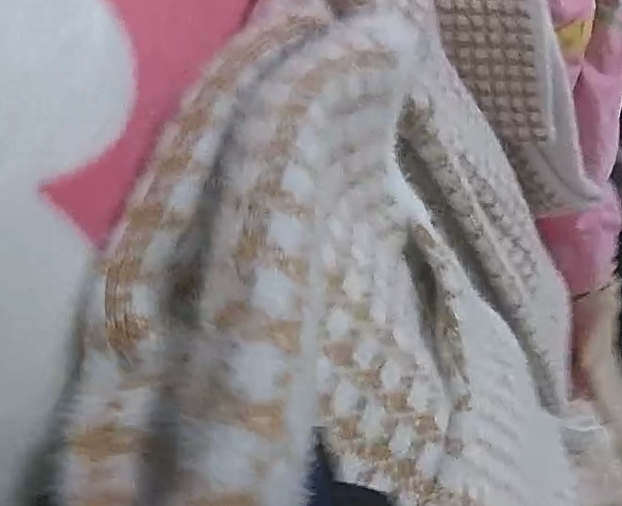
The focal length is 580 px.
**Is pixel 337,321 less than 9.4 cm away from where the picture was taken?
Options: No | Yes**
No

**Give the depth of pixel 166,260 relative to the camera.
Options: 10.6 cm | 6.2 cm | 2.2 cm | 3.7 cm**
10.6 cm

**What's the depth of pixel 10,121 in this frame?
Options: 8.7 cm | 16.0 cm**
8.7 cm

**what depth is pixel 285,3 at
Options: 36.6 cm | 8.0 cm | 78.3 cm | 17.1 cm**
17.1 cm

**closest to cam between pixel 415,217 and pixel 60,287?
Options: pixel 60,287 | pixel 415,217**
pixel 60,287

